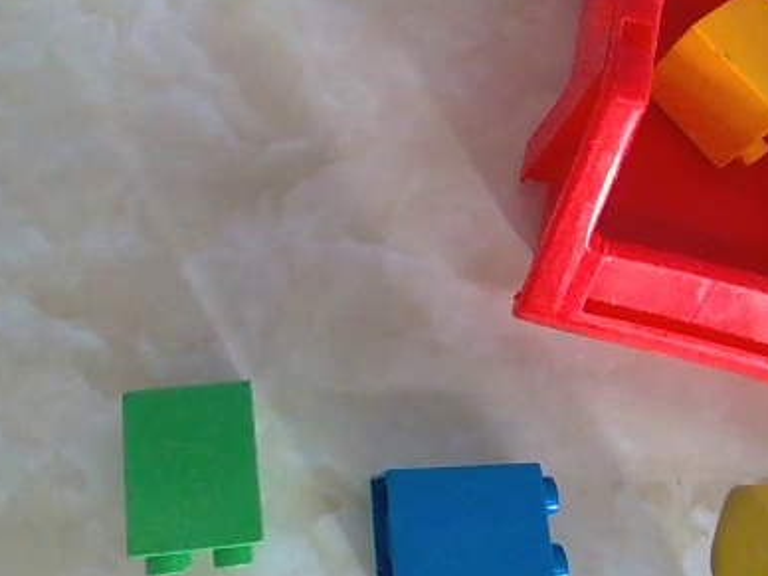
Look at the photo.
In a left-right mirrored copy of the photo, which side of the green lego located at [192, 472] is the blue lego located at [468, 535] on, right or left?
Left

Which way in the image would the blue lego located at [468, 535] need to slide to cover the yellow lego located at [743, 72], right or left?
Right

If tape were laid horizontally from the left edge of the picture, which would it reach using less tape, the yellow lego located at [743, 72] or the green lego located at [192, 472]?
The green lego

